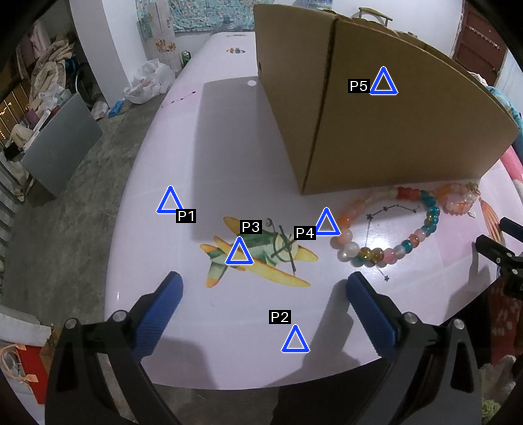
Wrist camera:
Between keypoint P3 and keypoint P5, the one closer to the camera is keypoint P5.
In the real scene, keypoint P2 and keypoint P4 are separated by 8.1 cm, point to point.
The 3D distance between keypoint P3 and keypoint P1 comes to 7.1 cm.
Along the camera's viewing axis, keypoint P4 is 13.6 cm out.
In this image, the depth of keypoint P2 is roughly 10.4 cm.
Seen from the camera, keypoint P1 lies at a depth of 14.7 cm.
